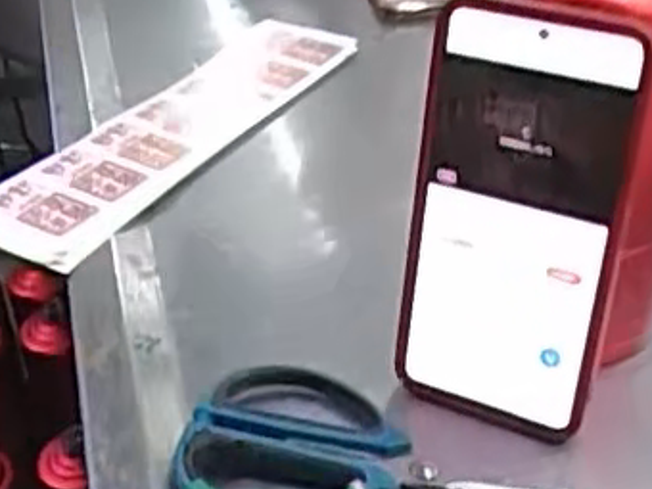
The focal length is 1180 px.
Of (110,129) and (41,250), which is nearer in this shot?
(41,250)

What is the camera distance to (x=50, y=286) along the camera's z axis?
1237mm

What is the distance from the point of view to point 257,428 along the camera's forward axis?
475 mm

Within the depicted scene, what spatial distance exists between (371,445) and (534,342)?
0.251ft

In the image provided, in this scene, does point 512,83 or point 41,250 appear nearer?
point 512,83

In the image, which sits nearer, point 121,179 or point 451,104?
point 451,104

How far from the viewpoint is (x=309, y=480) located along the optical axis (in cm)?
46.5

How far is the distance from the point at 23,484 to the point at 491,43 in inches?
32.72

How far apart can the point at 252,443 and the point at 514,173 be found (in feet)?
0.484

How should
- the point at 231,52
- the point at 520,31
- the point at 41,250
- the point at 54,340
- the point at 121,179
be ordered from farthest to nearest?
the point at 54,340 > the point at 231,52 > the point at 121,179 > the point at 41,250 > the point at 520,31

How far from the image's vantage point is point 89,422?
49.1 centimetres

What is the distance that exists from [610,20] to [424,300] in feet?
0.445

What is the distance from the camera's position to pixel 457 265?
0.476 meters

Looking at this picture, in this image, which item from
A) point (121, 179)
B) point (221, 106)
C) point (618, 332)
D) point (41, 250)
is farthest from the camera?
point (221, 106)

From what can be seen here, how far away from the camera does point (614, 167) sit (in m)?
0.443

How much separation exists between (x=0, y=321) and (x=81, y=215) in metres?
0.673

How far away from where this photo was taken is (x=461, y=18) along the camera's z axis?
0.444 m

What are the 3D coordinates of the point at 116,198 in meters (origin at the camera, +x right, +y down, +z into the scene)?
(-0.112, -0.025, 0.625)

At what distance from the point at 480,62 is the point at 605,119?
0.052 metres

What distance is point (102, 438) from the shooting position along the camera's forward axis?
0.480 m

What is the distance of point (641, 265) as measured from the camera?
0.502 m

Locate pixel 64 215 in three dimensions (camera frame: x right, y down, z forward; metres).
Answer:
(-0.137, -0.015, 0.615)

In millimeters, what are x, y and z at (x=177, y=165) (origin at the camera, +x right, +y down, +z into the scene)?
(-85, -45, 673)
